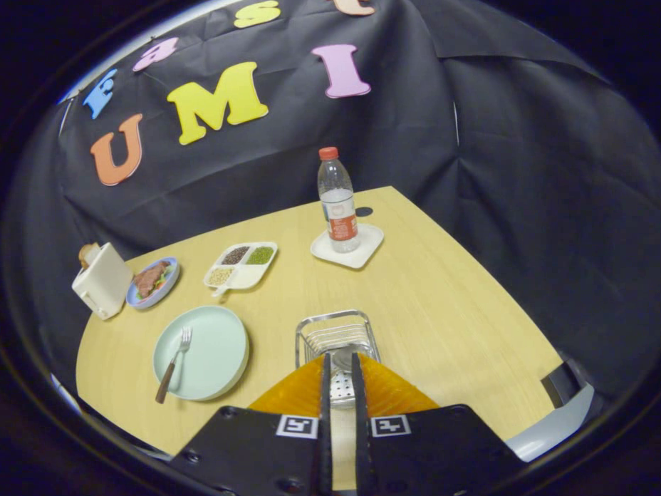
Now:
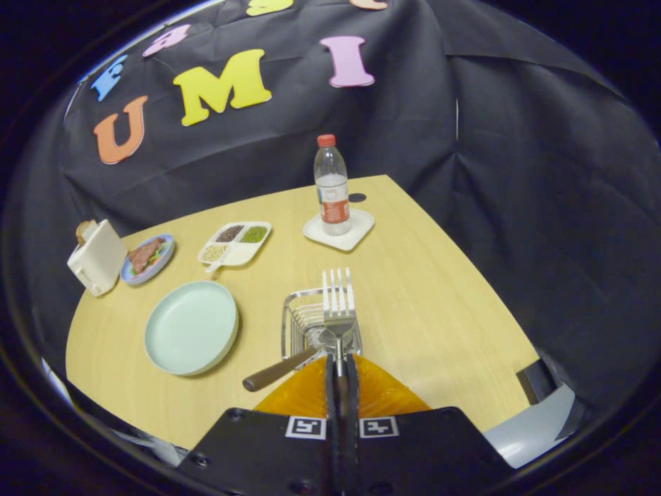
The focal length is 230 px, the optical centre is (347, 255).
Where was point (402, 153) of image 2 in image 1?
[405, 162]
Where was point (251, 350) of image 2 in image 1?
[263, 375]
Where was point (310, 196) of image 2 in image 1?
[315, 213]
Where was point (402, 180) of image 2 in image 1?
[407, 190]
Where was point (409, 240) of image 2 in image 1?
[421, 252]
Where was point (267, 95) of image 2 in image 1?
[264, 109]
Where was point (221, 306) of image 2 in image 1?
[231, 331]
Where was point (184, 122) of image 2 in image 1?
[182, 140]
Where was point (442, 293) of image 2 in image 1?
[460, 306]
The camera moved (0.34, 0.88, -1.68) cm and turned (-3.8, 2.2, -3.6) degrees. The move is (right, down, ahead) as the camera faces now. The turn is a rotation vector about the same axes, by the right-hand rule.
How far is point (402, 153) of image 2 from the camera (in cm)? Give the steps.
In image 1: (405, 162)
Lens distortion: too large to triangulate
Depth ≈ 83.7 cm
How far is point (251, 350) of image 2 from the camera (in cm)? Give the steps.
In image 1: (263, 375)
Lens distortion: too large to triangulate
Depth ≈ 28.5 cm
